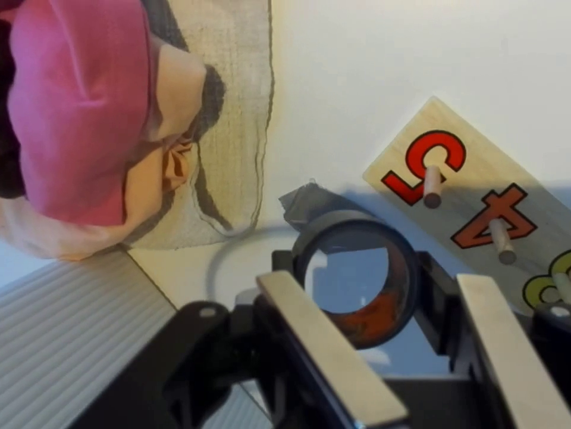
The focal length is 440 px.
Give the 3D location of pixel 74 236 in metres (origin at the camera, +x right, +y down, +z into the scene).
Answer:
(-0.132, 0.014, 0.269)

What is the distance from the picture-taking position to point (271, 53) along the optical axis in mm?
240

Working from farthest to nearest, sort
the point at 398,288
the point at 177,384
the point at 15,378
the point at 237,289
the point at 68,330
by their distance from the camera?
the point at 237,289 > the point at 68,330 > the point at 15,378 > the point at 398,288 > the point at 177,384

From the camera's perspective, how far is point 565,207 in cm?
21.8

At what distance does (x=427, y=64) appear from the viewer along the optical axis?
0.22 meters

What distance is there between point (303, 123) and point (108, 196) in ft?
0.40

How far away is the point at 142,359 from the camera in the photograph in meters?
0.09

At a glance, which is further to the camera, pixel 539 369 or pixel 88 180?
pixel 88 180

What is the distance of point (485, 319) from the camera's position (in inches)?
4.32

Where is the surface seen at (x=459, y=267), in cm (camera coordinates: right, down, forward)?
(9.6, 3.0, 24.5)

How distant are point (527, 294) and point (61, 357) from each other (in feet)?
0.84

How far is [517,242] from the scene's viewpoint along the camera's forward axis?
0.23 m

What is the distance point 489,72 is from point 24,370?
0.901 feet

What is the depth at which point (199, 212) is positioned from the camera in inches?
10.15

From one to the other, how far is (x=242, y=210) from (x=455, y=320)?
16.5 cm

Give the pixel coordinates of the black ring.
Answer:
(373, 322)

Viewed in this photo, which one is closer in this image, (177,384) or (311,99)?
(177,384)

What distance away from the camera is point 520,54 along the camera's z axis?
0.20 m
